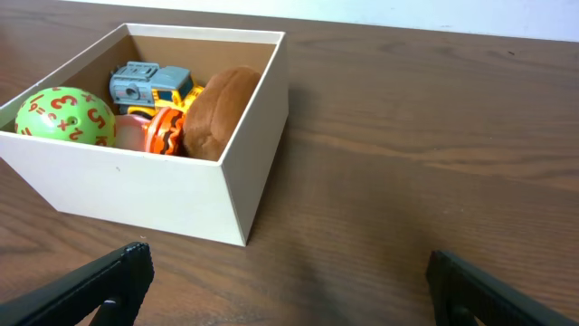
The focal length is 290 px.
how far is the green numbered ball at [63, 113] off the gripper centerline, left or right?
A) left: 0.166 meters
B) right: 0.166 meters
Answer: A
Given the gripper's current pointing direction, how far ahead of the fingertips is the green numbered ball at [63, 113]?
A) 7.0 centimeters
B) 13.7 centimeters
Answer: B
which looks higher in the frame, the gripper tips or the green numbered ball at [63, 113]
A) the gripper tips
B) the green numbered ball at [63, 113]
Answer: B
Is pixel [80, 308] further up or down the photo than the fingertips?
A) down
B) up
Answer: A
